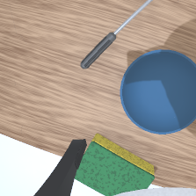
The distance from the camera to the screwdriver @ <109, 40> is 34 centimetres.
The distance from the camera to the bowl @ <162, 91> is 35 centimetres.
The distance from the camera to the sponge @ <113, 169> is 34 centimetres.
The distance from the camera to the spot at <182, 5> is 32 centimetres.
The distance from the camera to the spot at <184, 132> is 35 centimetres.
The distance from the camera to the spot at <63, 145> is 39 centimetres.
